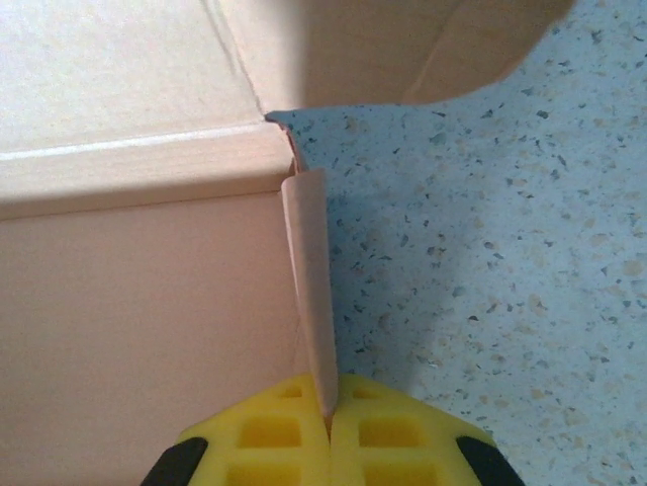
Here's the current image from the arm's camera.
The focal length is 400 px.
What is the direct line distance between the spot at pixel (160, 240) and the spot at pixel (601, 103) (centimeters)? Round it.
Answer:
13 cm.
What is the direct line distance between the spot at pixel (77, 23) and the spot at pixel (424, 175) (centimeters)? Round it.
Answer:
12 cm.
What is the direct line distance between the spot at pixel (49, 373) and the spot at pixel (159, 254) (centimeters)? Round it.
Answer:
5 cm.
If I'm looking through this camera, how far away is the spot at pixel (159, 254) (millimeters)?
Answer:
115 mm.
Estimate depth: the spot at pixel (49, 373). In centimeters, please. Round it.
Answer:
12 cm.
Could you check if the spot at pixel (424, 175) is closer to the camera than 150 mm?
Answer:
Yes.
